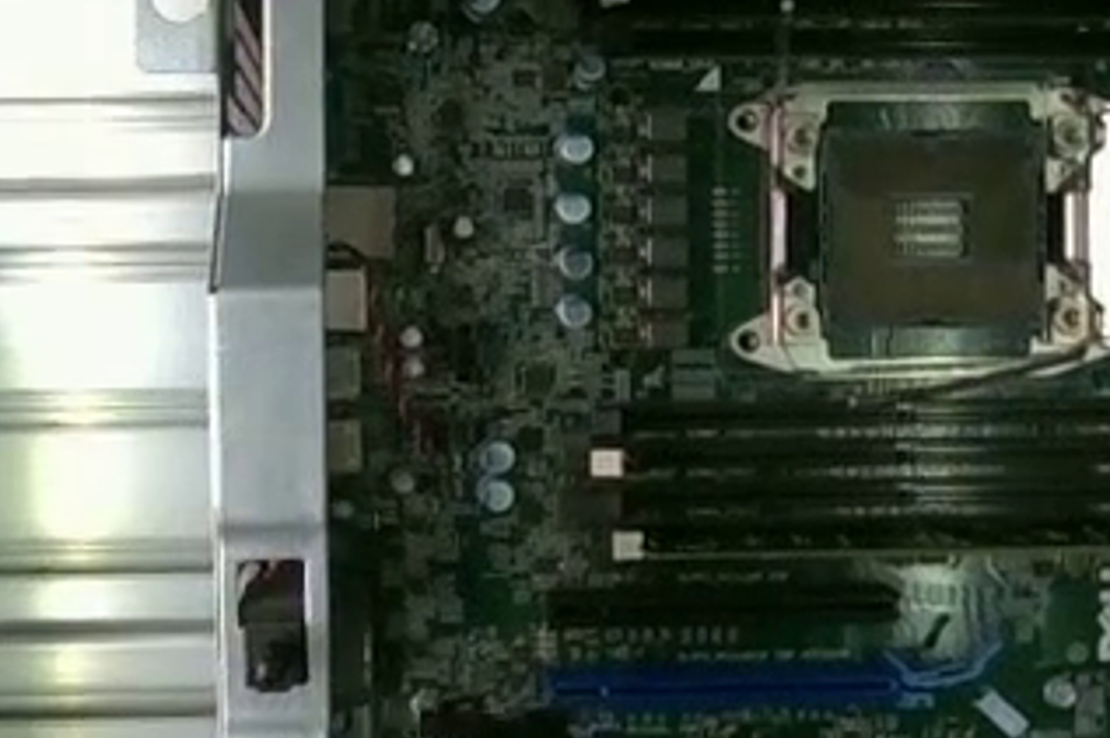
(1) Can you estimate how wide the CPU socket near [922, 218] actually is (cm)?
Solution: The CPU socket near [922, 218]: about 8.2 cm.
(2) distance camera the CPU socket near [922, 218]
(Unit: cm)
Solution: Approximately 35.1 cm.
